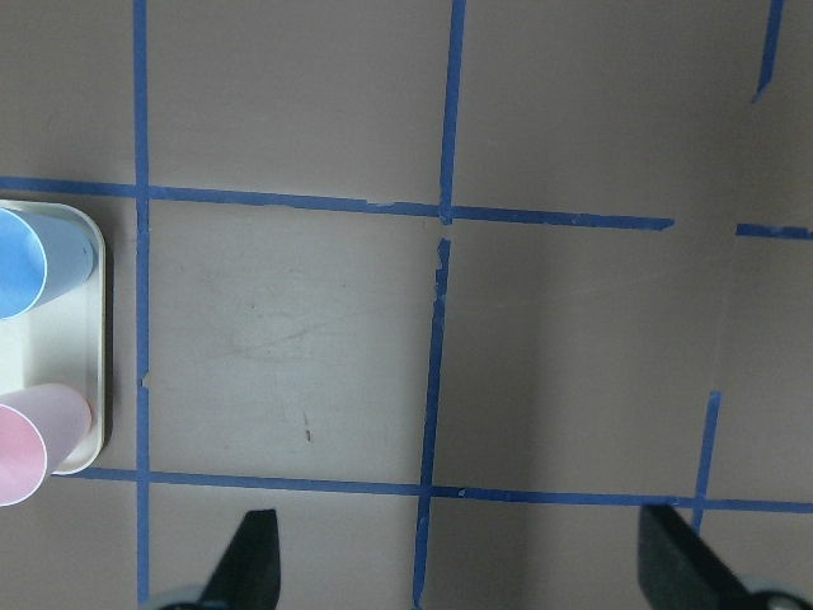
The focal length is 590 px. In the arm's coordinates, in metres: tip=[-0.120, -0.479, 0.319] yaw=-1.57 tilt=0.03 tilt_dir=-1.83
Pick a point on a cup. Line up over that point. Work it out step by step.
Cup: at (43, 418)
Where the gripper would land: (416, 328)
Error right in the image ~ -0.269 m
Error up in the image ~ -0.047 m
Image right, in the arm's axes = (cos(yaw), sin(yaw)) = (cos(-1.57), sin(-1.57)) = (0.001, -1.000)
Image up, in the arm's axes = (-sin(yaw), cos(yaw)) = (1.000, 0.001)
Move = error right * image right + error up * image up = -0.269 * (0.001, -1.000) + (-0.047) * (1.000, 0.001) = (-0.047, 0.269) m
Target = tip + move = (-0.120, -0.479) + (-0.047, 0.269) = (-0.167, -0.210) m
Length of the move = sqrt((-0.047)**2 + 0.269**2) = 0.273 m
Lined up before the move (within 0.02 m)? 0.273 >= 0.02, so no
